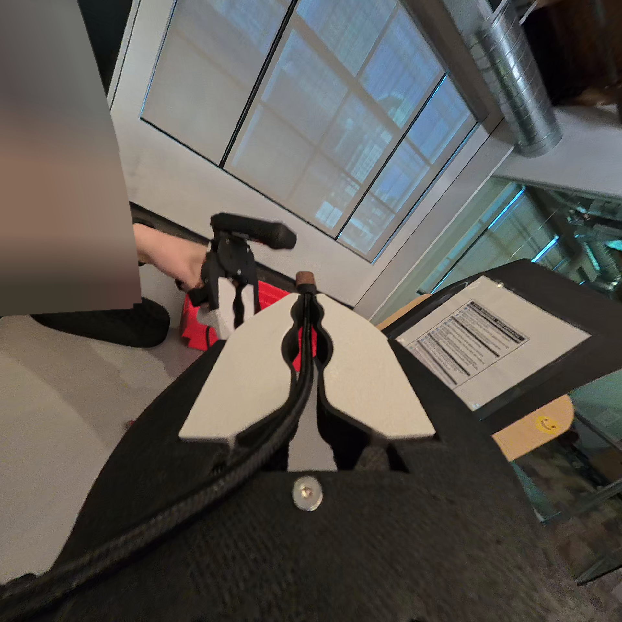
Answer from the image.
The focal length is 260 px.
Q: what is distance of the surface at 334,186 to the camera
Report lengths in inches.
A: 119.5
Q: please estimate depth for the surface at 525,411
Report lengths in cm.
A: 38.4
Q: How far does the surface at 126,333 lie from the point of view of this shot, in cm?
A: 43.0
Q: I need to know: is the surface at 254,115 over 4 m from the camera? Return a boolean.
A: False
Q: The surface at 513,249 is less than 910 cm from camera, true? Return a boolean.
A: True
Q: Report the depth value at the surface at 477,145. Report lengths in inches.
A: 123.7
